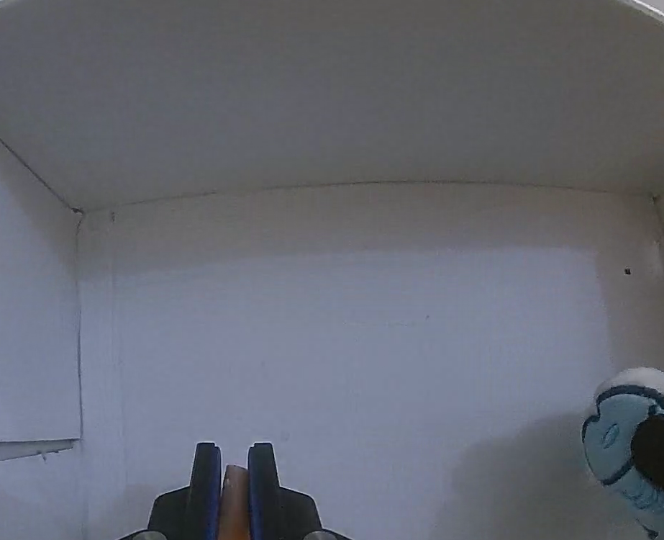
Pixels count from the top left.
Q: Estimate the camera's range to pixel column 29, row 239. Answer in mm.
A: Maybe 139 mm.
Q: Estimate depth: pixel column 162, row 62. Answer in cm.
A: Estimated at 12 cm.
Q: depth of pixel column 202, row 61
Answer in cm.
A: The depth is 12 cm.
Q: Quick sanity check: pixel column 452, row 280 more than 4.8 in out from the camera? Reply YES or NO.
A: YES
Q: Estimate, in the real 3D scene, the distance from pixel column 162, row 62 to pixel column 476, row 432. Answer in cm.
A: 18 cm
